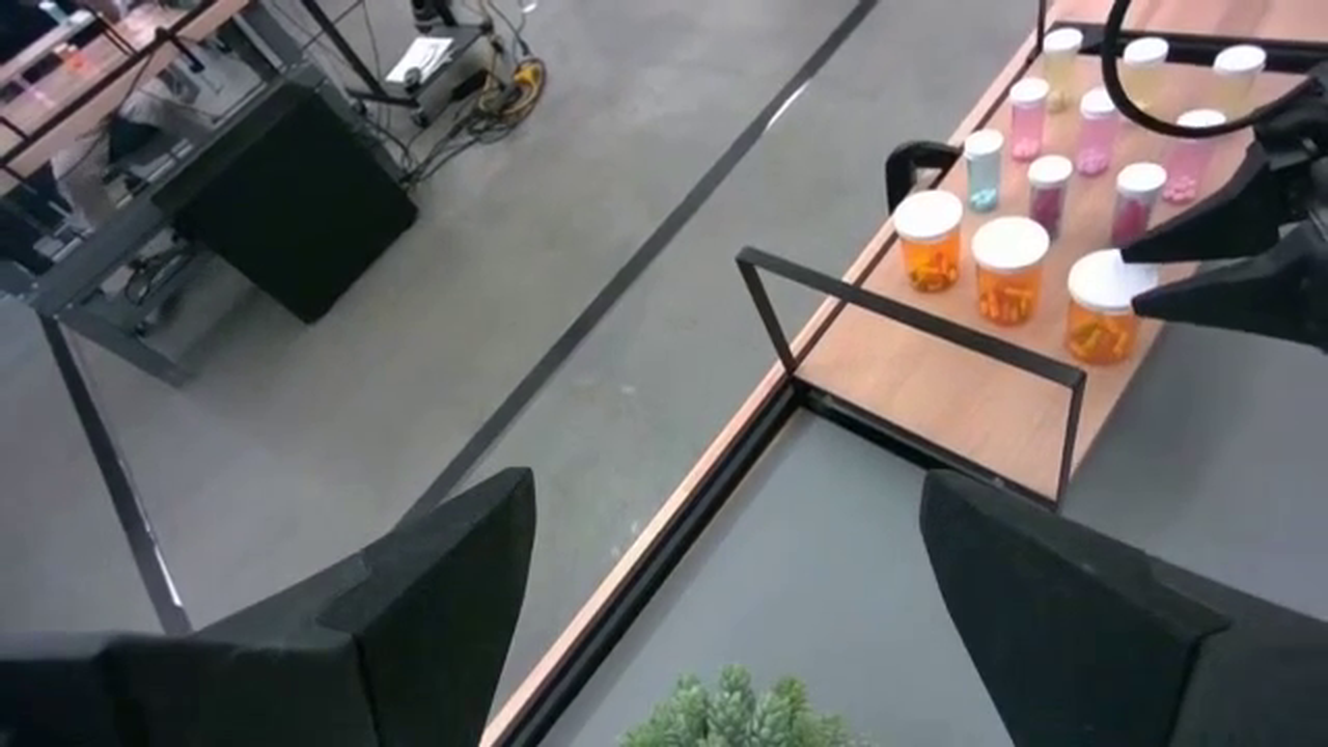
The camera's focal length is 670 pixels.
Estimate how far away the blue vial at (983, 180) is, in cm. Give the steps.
True size ≈ 6.4 cm
Endpoints: (983, 129), (983, 212)
Size in the image = 212 - 129 = 83 px
Depth = focal length × true size / size in the image = 670 × 6.4 / 83 = 51.7 cm
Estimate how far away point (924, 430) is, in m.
0.452
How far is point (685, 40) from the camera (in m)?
2.634
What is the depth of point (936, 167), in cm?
61.5
